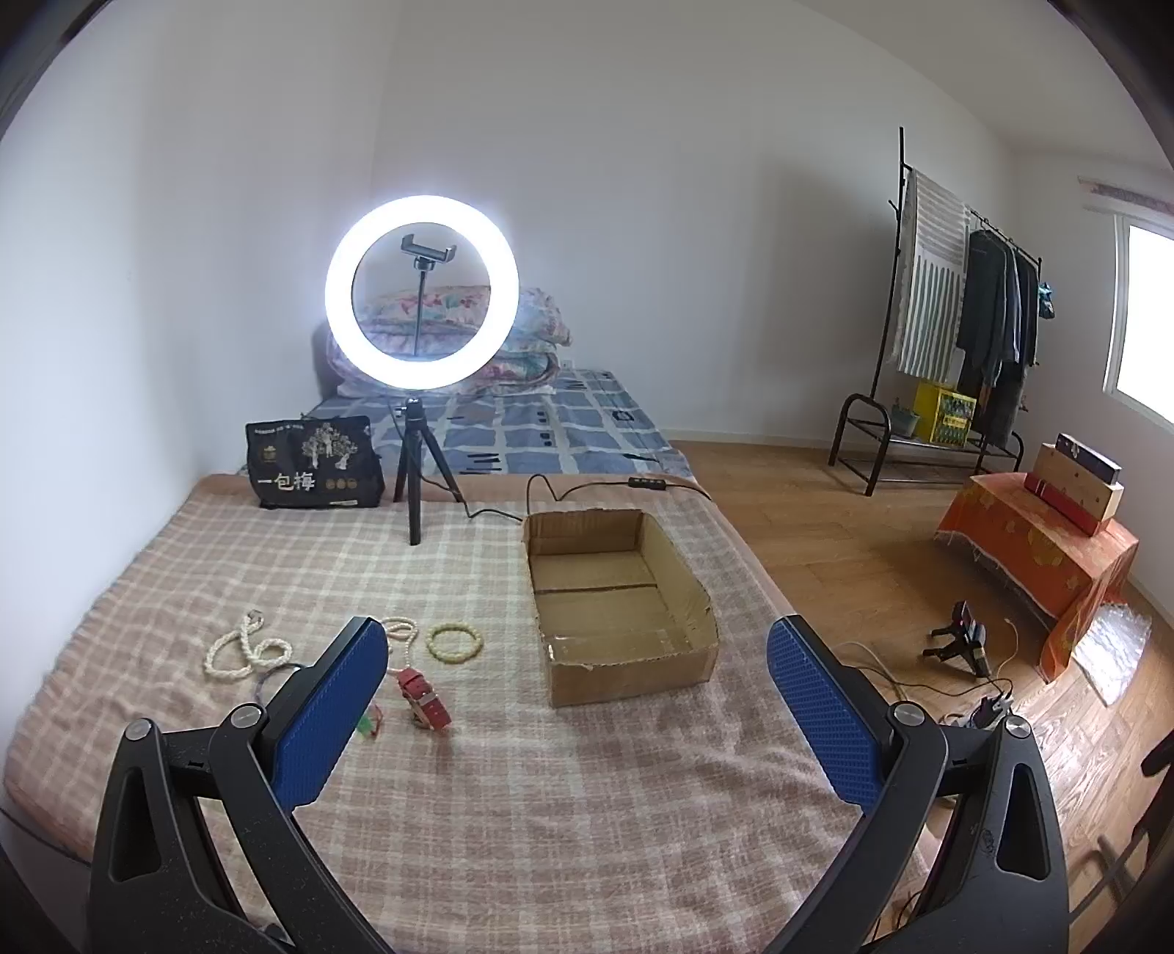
| the cardboard box near (x=625, y=617)_width | 18 centimetres. |
| the plaid blanket near (x=682, y=820) / the cardboard box near (x=625, y=617) distance | 25 centimetres. |
| farther item, the cardboard box near (x=625, y=617) vs the black metal rack near (x=862, y=425) | The black metal rack. |
